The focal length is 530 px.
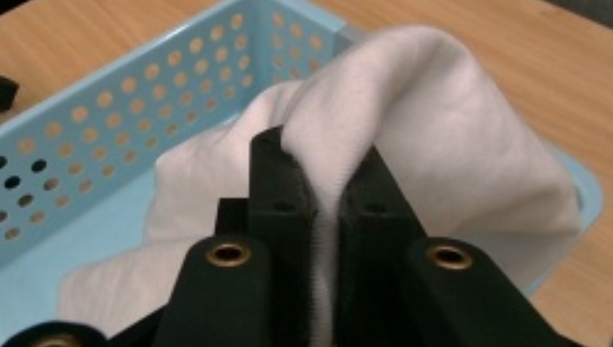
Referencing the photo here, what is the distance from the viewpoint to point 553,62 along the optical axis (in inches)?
14.77

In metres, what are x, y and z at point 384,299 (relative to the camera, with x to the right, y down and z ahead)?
(0.011, 0.018, 0.081)

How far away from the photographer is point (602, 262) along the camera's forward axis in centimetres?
28.9

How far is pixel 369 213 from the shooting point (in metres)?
0.078

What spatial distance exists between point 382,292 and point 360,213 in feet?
0.040

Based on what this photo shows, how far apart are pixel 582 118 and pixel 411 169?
0.271 meters

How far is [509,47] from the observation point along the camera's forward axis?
1.262ft

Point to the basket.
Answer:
(111,145)

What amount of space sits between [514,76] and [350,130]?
0.308m

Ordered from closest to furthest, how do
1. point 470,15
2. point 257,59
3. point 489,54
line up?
point 257,59, point 489,54, point 470,15

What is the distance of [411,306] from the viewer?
0.071 m

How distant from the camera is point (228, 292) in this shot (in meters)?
0.064

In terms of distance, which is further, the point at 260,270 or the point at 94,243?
the point at 94,243

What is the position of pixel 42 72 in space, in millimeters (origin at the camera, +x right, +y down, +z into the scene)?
(-199, -76, 380)

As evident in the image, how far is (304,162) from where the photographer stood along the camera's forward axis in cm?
9.5

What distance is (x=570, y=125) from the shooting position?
1.122 ft

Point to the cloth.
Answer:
[450,135]

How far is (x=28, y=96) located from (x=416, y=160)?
0.337 metres

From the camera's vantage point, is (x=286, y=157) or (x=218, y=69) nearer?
(x=286, y=157)
